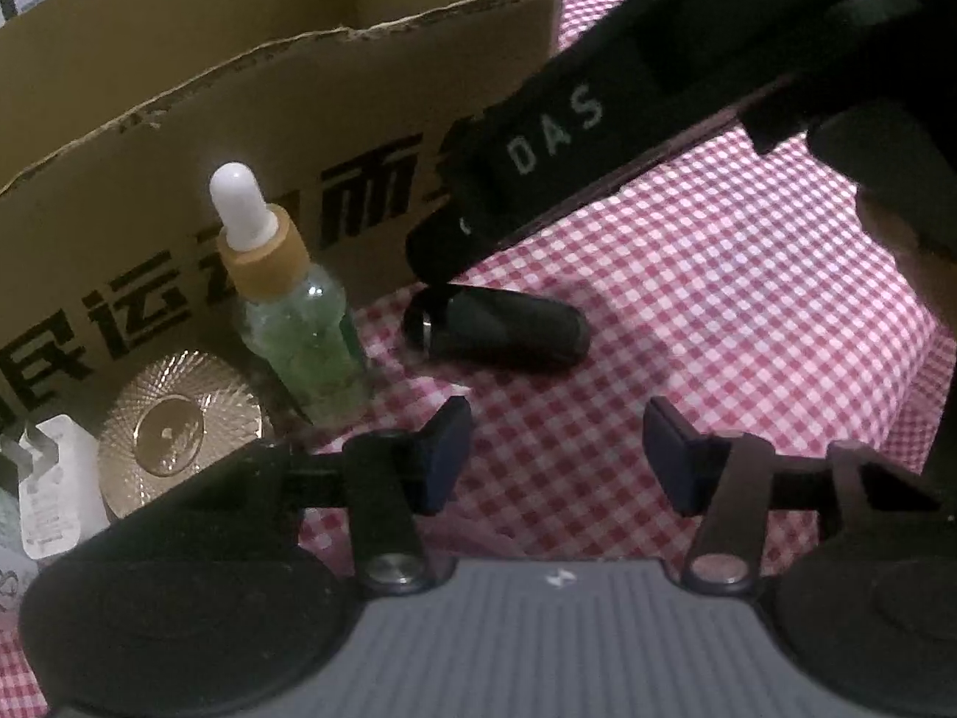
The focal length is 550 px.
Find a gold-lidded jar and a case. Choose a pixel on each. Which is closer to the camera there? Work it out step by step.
Gold-lidded jar: at (177, 429), depth ≈ 11.5 cm
Case: at (500, 327), depth ≈ 17.6 cm
Depths: 11.5 < 17.6
Closer to the camera: gold-lidded jar
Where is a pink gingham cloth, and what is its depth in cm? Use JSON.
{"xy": [737, 294], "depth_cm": 21.3}
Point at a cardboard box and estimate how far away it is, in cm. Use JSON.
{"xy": [259, 86], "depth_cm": 11.0}
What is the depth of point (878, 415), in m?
0.18
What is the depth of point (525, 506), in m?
0.16
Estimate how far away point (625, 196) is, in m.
0.24
